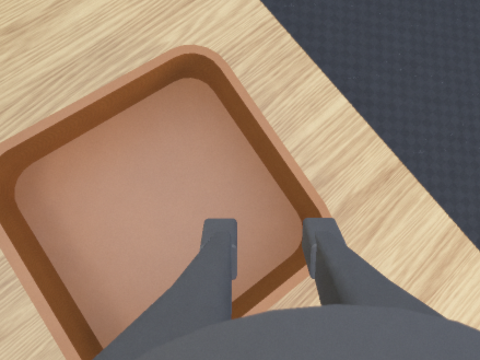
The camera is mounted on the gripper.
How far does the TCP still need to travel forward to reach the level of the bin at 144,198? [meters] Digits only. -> 0.237
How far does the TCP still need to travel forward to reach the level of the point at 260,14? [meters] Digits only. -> 0.347
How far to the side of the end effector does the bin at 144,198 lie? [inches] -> left 3.7
